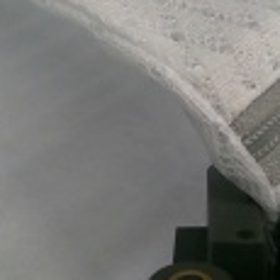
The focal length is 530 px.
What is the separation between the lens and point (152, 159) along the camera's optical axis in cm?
13.2

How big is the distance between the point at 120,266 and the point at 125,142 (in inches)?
1.20

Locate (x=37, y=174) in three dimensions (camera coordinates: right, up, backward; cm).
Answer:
(-2.2, -0.8, -12.1)

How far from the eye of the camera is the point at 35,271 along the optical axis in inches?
4.44

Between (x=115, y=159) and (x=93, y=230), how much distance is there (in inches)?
0.72

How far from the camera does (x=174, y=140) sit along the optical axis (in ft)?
0.45

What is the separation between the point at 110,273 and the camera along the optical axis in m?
0.12

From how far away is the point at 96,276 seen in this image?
0.382 feet

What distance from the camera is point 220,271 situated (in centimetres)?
7.4

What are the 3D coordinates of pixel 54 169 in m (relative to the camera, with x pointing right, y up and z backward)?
(-0.019, -0.007, -0.123)

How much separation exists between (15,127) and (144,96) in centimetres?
3.3

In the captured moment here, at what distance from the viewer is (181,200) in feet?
0.43

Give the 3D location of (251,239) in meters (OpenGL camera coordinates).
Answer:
(0.017, -0.015, -0.078)

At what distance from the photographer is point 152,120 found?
0.447 ft

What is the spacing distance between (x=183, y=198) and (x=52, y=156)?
0.03m

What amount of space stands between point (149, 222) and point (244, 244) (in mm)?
50

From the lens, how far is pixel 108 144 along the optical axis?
0.13m
